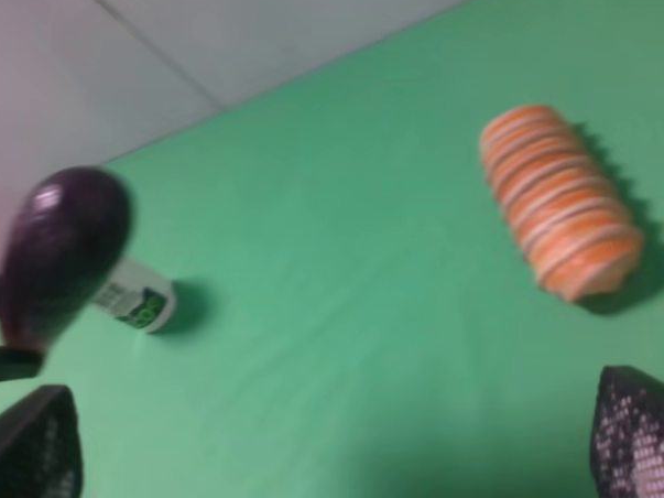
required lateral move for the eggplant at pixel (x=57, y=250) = left
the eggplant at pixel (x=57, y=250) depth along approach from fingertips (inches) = 5
